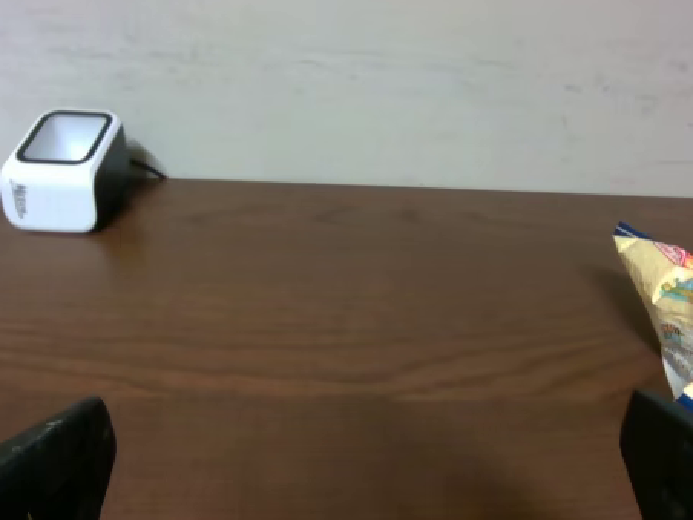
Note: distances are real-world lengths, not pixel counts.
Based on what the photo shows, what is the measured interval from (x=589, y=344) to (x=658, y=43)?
0.385m

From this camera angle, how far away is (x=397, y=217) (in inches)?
21.73

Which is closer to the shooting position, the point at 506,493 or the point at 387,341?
the point at 506,493

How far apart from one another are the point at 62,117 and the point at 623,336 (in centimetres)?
56.7

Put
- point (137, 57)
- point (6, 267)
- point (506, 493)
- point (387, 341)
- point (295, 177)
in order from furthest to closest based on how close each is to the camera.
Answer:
point (295, 177), point (137, 57), point (6, 267), point (387, 341), point (506, 493)

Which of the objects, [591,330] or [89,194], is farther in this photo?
[89,194]

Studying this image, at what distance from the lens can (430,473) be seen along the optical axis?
0.911ft

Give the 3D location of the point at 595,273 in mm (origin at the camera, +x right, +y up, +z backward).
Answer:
(240, -13, -469)

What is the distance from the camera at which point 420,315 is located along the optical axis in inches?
15.83

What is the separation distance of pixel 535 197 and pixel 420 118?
7.02 inches

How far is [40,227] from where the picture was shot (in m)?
0.483

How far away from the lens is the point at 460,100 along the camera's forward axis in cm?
56.9

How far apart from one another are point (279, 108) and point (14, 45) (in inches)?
11.03

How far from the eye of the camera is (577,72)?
557 millimetres

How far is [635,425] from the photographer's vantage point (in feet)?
0.295

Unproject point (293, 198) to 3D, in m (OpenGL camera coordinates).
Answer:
(-0.060, 0.071, -0.580)

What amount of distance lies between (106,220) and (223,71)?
0.201m

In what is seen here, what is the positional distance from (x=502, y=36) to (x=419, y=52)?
9.2cm

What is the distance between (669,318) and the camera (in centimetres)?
34.3

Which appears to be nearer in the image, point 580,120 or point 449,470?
point 449,470

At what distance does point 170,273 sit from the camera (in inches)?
17.19

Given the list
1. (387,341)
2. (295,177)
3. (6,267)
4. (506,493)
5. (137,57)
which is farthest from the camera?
(295,177)

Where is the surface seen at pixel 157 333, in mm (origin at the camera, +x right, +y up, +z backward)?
(-138, -54, -368)
